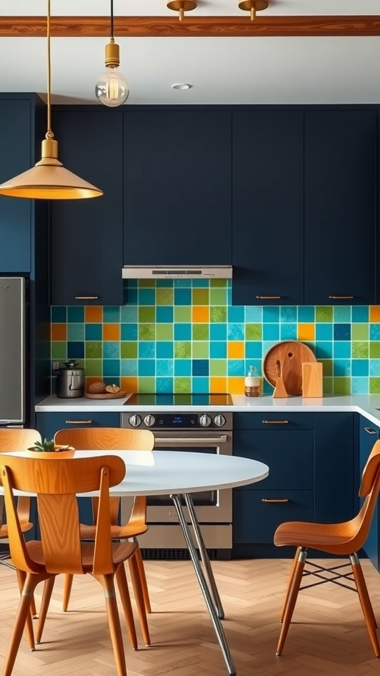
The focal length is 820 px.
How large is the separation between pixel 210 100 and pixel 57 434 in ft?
7.44

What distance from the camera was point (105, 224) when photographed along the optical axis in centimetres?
491

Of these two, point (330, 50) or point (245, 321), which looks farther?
point (245, 321)

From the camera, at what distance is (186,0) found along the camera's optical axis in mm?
3346

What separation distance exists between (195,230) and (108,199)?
0.55 metres

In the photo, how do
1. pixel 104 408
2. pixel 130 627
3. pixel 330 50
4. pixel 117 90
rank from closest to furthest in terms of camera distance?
pixel 117 90
pixel 130 627
pixel 330 50
pixel 104 408

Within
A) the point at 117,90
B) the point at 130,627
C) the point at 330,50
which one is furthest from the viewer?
the point at 330,50

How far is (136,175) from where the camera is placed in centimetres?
490

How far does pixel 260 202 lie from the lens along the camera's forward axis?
16.1ft

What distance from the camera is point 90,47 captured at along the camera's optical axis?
3.84m

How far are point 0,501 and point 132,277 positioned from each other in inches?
67.2

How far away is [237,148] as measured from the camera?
16.1 feet

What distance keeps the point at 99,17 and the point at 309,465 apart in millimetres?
2593

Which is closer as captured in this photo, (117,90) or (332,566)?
(117,90)

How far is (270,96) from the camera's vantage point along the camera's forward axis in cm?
473

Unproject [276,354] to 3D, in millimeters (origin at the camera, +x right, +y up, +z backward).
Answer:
(541, -106, -5168)

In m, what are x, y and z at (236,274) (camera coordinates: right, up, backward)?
(0.28, 0.38, -4.92)

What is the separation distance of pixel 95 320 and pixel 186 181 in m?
1.06

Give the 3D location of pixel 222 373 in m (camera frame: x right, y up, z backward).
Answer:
(0.21, -0.23, -5.25)

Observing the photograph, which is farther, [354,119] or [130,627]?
[354,119]

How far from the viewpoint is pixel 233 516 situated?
4629mm

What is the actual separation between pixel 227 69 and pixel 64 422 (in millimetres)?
2104

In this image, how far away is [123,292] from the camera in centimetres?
494
